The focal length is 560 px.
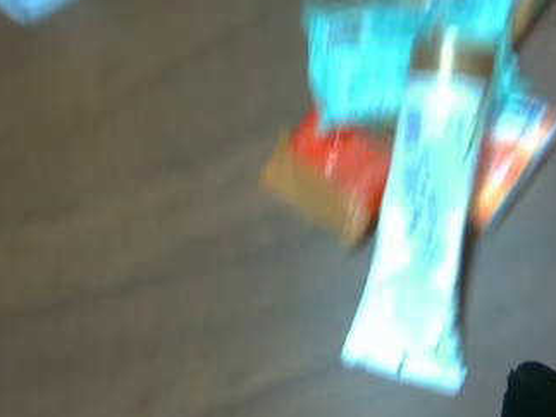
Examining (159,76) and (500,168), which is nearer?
(500,168)

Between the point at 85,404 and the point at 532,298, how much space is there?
343mm

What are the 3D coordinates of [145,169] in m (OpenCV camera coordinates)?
(-0.113, -0.033, 0.468)

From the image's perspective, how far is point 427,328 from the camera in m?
0.352

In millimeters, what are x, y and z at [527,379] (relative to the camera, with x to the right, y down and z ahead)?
(39, 27, 92)

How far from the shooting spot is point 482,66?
312 millimetres

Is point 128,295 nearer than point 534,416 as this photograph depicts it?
No

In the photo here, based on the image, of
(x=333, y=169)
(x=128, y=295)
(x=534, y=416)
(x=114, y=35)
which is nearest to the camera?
(x=534, y=416)

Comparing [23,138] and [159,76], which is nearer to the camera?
[159,76]

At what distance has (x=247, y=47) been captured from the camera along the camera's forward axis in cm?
45.7

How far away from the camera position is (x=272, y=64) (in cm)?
44.5

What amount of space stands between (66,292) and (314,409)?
0.233m

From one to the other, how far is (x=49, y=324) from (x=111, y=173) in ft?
0.465

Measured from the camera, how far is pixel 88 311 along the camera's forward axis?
0.464 metres

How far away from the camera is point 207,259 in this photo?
436mm

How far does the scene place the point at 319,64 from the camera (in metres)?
0.371

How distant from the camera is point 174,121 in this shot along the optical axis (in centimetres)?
46.7

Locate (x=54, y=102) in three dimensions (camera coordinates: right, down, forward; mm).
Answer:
(-215, -102, 518)

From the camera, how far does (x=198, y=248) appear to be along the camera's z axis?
43.9cm

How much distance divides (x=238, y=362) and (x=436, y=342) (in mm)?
143

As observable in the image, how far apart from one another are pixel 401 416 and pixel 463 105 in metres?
0.200

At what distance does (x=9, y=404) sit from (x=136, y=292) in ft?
0.517

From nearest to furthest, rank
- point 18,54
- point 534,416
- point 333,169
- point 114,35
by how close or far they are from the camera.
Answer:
1. point 534,416
2. point 333,169
3. point 114,35
4. point 18,54
